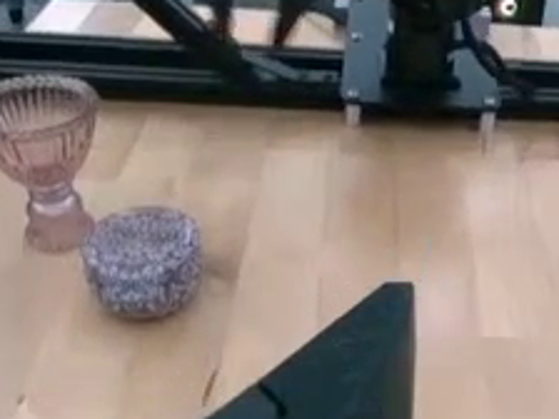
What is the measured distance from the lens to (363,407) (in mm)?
73

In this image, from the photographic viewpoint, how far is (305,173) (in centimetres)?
58.5

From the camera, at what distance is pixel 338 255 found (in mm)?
510

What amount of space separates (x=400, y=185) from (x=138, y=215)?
0.186 metres

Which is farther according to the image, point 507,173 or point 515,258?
point 507,173

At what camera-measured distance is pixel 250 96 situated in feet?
2.160

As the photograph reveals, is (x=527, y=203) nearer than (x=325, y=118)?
Yes

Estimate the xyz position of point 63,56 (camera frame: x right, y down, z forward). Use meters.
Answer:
(-0.167, -0.124, 0.696)

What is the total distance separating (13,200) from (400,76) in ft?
0.952

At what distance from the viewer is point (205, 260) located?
51.2cm

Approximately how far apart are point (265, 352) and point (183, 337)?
4.6cm

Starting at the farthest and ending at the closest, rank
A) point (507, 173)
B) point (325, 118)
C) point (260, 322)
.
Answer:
point (325, 118), point (507, 173), point (260, 322)

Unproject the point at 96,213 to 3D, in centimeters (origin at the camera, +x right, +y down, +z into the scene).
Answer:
(-11.2, 0.2, 55.2)

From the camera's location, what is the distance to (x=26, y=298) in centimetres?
49.0

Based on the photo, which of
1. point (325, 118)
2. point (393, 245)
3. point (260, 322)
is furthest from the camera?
point (325, 118)

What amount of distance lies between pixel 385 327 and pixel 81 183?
0.511m

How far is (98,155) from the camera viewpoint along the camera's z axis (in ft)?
1.994

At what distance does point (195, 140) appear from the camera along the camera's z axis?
0.621 metres

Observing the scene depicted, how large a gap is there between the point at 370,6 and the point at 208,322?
400mm

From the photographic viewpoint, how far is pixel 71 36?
0.712m

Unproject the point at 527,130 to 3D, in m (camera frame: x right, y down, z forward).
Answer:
(0.201, -0.064, 0.630)

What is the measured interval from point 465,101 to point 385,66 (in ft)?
0.237
